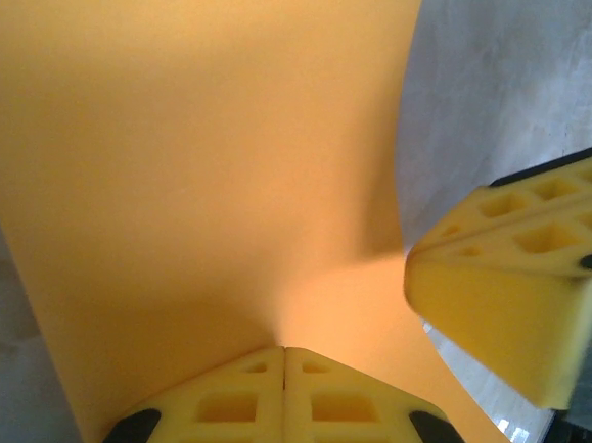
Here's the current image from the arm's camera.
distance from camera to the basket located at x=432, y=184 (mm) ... No basket in view.
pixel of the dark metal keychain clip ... Dark metal keychain clip not visible.
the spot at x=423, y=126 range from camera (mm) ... 127
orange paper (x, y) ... x=196, y=147
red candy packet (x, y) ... Not in this picture.
